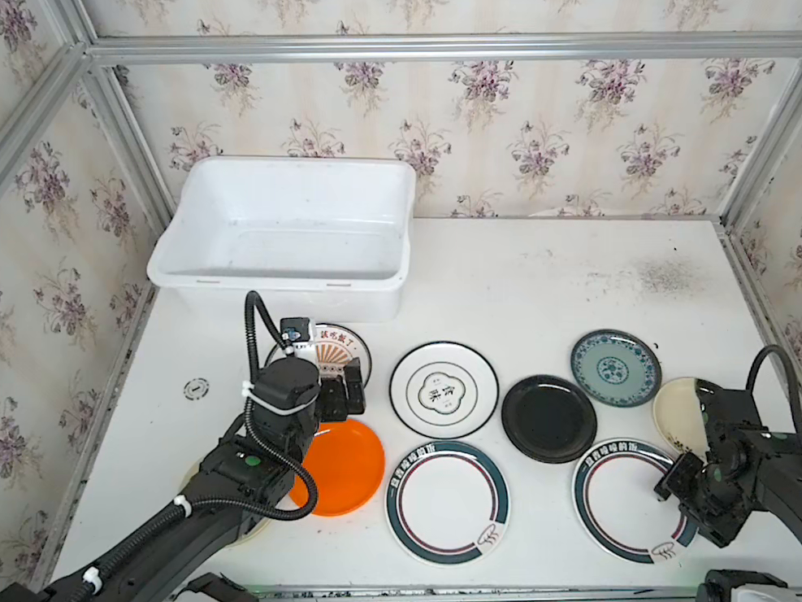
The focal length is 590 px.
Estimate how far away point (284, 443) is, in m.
0.63
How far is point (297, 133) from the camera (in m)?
1.16
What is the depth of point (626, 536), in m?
0.82
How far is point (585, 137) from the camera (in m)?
1.16
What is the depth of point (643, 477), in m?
0.90
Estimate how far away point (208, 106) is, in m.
1.11
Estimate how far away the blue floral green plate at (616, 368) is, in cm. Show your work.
Edges: (575, 343), (657, 392)
True span ≈ 15.3 cm
Span in pixels = sqrt((657 - 575)^2 + (392 - 343)^2) = 96 px
Distance = focal length * true span / span in pixels = 590 * 15.3 / 96 = 94.0 cm
